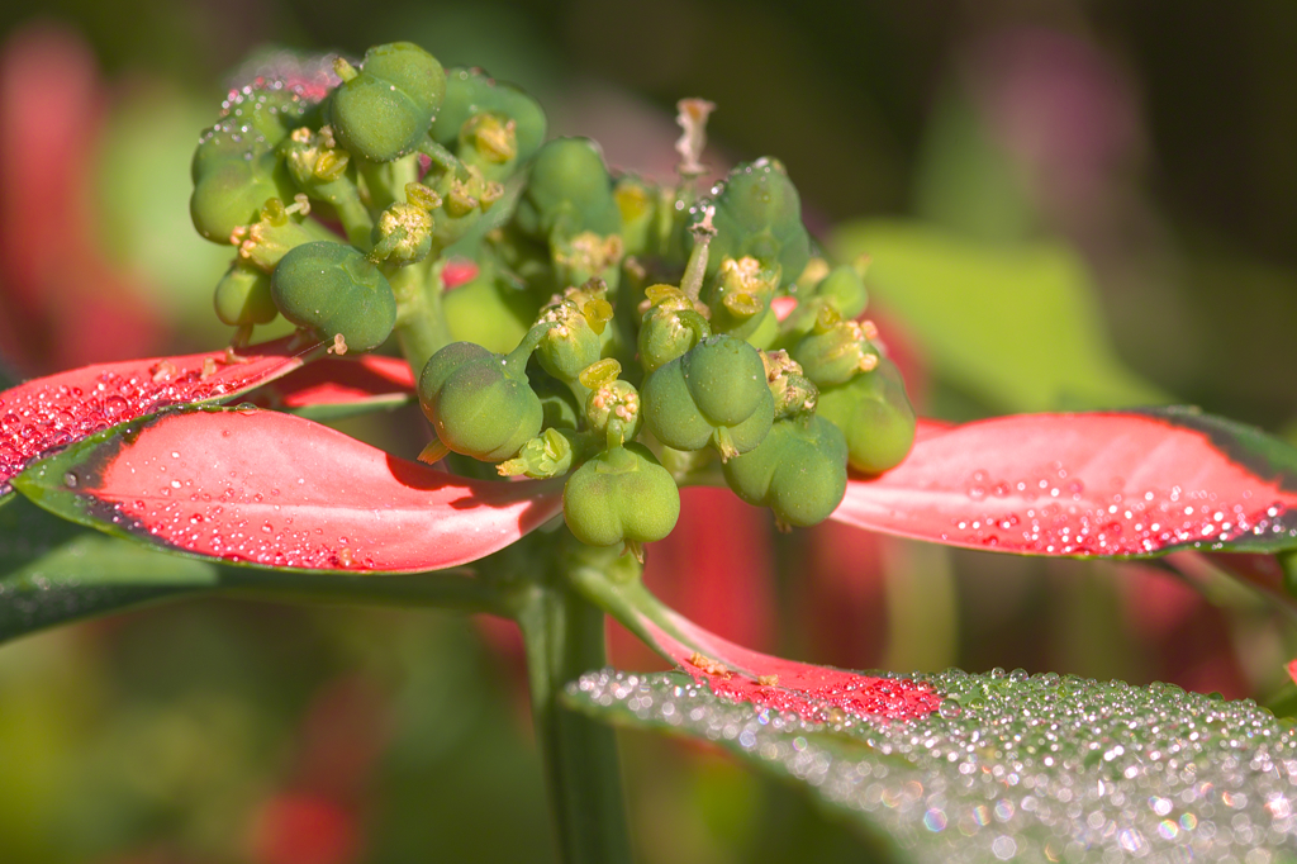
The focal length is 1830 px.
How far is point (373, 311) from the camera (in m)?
0.075
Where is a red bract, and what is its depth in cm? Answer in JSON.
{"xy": [283, 494], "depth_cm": 7.4}
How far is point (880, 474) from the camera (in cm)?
8.3
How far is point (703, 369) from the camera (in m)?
0.072
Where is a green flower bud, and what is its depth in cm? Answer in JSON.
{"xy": [759, 219], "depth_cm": 8.1}
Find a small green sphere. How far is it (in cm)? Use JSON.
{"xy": [711, 398], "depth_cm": 7.2}
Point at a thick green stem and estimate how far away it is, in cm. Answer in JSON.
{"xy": [573, 732], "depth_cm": 8.2}
